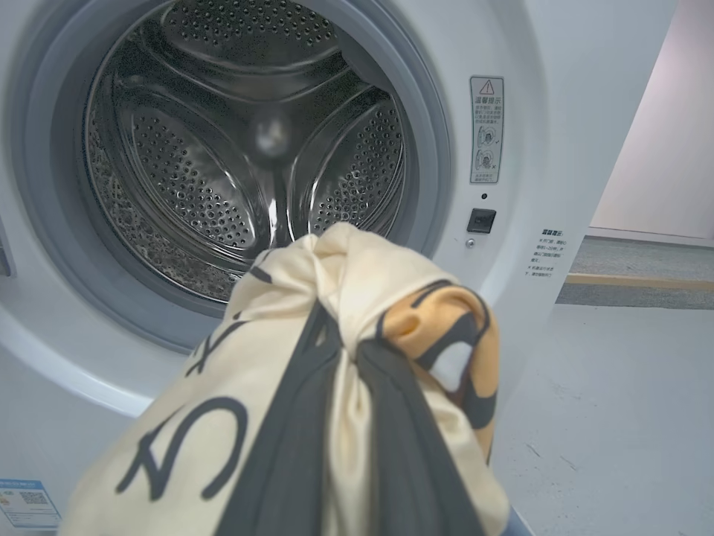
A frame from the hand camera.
In the actual world, the washing machine at pixel [555, 111] is how far from the spot at pixel [51, 79]? Answer: Around 34.6 centimetres
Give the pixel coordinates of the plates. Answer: Can't see any plates
What distance separates the spot at pixel [468, 161] from the camera? Answer: Around 29.5 centimetres
